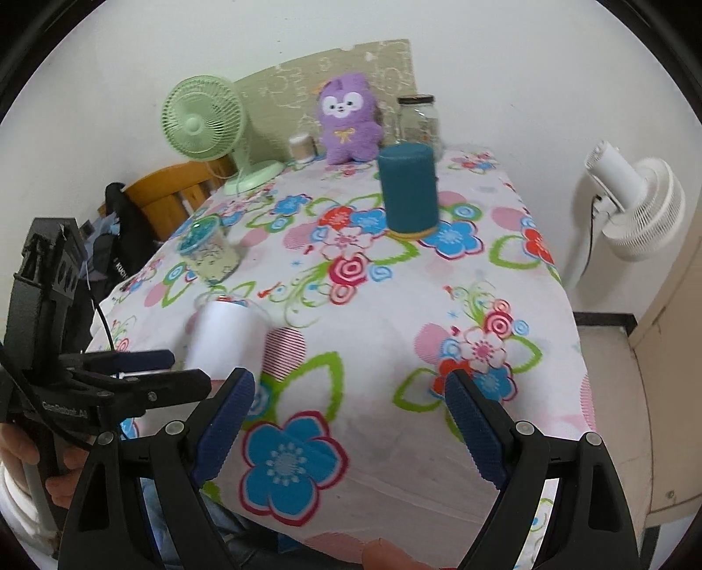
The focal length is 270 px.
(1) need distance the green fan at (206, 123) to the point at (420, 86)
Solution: 18.6 inches
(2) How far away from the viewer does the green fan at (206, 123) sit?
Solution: 16.3 inches
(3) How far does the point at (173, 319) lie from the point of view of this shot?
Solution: 12.2 inches
